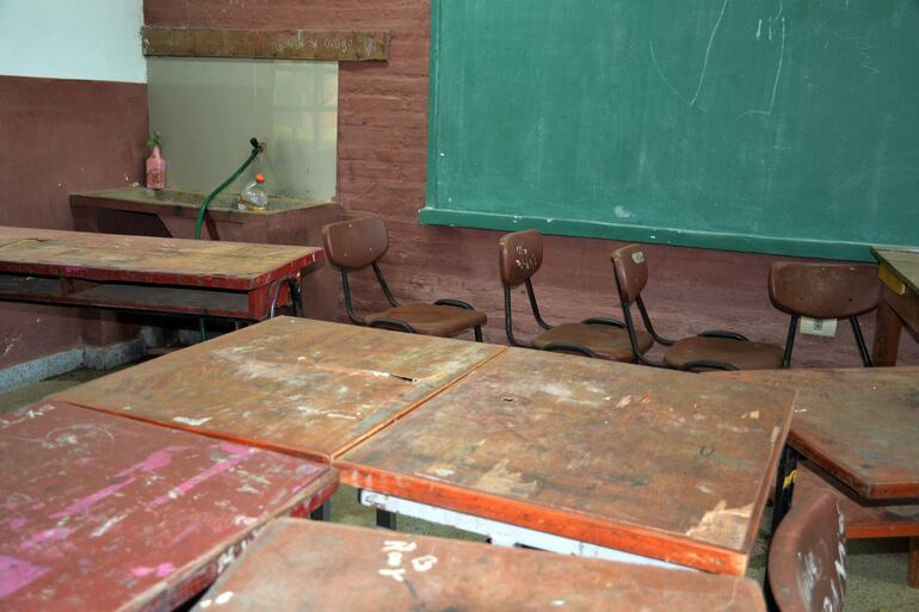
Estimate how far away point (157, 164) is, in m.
4.477
